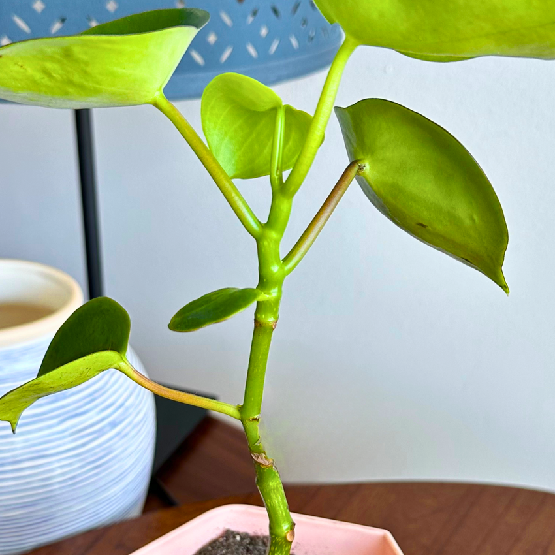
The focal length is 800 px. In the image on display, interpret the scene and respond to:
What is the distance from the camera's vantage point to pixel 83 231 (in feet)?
2.40

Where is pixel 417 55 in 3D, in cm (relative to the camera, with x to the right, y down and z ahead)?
(4, -6, 22)

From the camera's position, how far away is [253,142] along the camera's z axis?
33 centimetres

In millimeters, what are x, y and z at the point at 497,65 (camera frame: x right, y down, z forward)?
(173, -165, 647)

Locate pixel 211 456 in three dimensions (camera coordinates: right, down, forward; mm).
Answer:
(-65, 176, 771)

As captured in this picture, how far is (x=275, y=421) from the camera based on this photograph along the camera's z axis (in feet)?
2.99

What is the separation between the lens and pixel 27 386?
0.26 m

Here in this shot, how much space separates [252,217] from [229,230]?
22.2 inches

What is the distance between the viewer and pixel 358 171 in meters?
0.29

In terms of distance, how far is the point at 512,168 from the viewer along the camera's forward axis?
0.67m

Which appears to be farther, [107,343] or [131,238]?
[131,238]

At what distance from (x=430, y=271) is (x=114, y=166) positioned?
1.19ft

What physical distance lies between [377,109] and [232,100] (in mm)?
71

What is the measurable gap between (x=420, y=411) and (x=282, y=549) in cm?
51

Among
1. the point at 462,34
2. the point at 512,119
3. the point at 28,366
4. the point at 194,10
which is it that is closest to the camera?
the point at 462,34

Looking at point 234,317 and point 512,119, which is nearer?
point 512,119

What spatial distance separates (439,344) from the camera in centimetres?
77

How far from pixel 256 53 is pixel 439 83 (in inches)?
9.6

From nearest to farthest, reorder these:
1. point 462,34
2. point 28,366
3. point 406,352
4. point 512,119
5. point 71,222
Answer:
point 462,34 → point 28,366 → point 512,119 → point 406,352 → point 71,222

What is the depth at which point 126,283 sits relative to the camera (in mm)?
946

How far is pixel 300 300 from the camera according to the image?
832 millimetres

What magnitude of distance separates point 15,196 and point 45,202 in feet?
0.17
